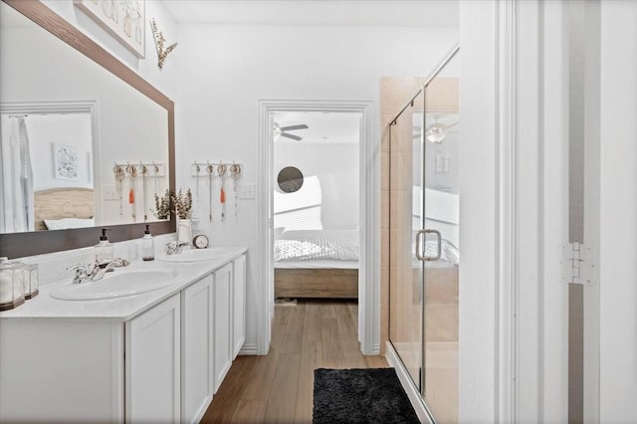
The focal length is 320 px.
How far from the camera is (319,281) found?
4.09m

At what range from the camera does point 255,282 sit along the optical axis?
2676 mm

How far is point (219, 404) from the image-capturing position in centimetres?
196

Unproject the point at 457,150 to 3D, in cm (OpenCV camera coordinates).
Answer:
(61, -27, 143)

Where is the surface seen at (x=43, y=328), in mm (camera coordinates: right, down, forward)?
(-826, 351, 974)

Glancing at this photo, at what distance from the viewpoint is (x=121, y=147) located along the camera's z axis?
193 cm

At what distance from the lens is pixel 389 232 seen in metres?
2.66

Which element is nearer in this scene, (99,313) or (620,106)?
(620,106)

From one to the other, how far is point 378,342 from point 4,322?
7.77ft

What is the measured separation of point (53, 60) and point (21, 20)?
0.57ft

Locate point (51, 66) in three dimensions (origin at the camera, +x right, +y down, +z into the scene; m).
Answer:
(-1.15, -0.63, 1.40)

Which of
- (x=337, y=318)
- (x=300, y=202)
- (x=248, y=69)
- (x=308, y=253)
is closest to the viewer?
(x=248, y=69)

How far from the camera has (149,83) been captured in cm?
225

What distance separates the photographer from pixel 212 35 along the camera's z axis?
8.79ft

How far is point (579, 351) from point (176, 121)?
9.22 feet

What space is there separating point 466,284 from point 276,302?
322 centimetres

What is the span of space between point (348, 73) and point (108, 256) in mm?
2178

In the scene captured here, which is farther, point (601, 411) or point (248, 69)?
point (248, 69)

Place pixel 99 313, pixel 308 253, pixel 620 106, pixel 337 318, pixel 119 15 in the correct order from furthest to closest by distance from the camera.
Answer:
pixel 308 253, pixel 337 318, pixel 119 15, pixel 99 313, pixel 620 106

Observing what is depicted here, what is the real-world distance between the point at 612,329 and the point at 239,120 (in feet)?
8.40

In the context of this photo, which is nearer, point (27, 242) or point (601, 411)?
point (601, 411)

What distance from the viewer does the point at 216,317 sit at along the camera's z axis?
1.89 metres

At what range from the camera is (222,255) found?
226 cm
